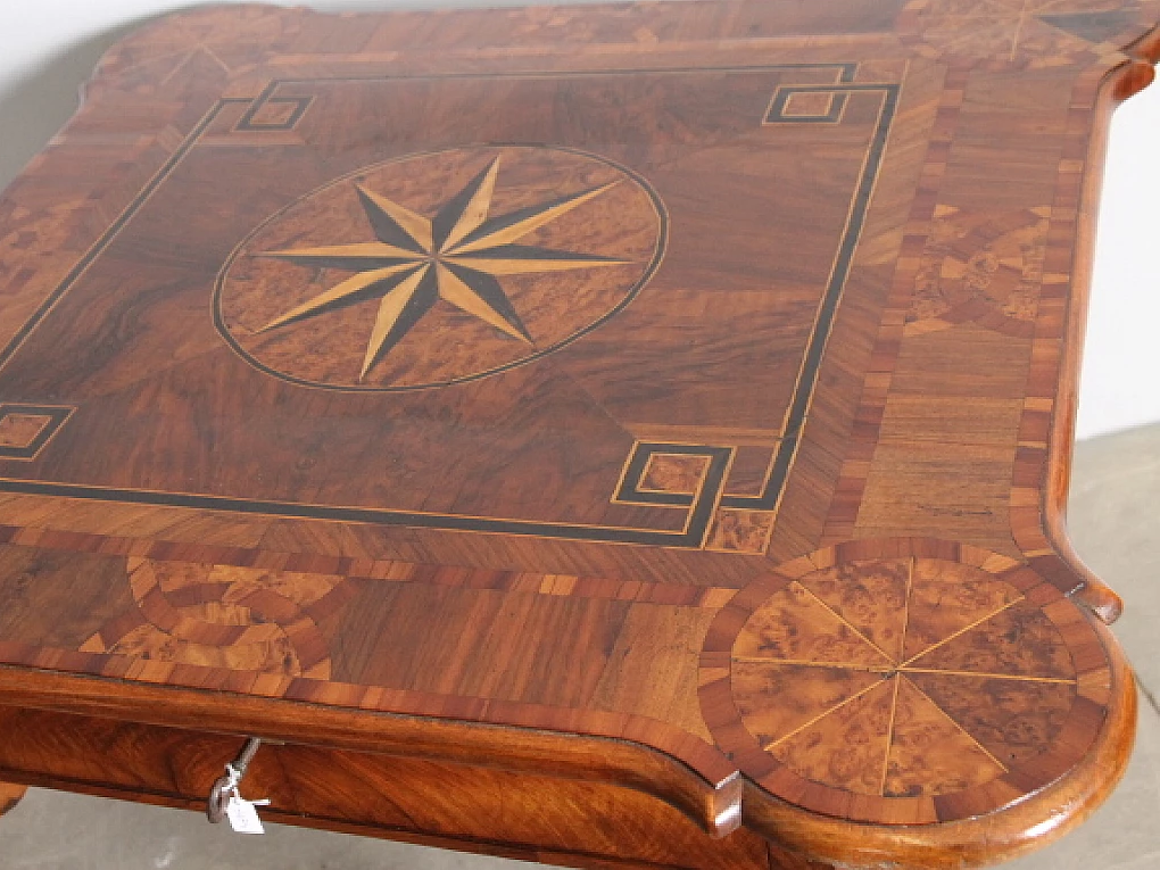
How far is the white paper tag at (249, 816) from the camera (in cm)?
117.0
